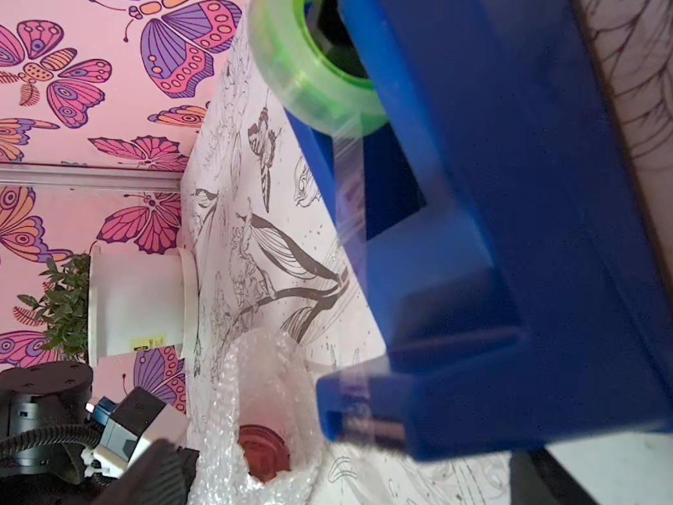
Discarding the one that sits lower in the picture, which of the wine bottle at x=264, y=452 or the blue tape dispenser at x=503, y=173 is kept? the blue tape dispenser
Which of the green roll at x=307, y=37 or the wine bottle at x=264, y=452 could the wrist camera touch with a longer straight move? the wine bottle
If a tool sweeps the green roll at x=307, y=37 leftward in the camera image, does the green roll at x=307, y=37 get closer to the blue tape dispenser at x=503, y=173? no
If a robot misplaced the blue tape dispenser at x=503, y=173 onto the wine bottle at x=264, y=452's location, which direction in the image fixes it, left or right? right
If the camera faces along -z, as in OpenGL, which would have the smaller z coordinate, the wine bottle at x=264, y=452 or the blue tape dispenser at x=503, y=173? the wine bottle
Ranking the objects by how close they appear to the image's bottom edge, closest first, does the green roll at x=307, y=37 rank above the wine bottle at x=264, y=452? no
